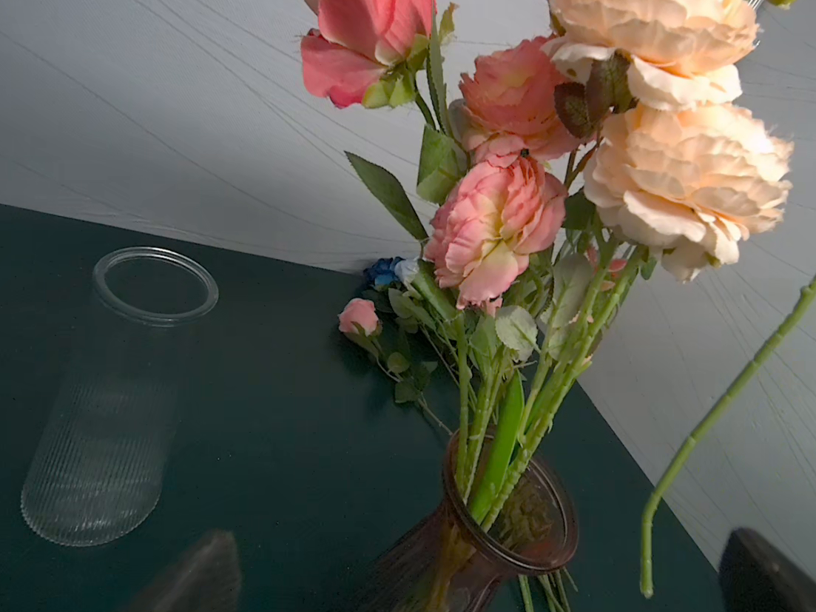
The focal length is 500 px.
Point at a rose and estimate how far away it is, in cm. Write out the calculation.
Position in the image: (684, 183)
Opposite edges: (610, 117), (761, 231)
Size in the image = sqrt((761 - 610)^2 + (231 - 117)^2) = 189 px
Actual size: about 7.1 cm
Distance = focal length * actual size / size in the image = 500 * 7.1 / 189 = 18.8 cm
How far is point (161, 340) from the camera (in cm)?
30.0
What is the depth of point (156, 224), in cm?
61.5
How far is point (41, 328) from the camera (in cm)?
45.9
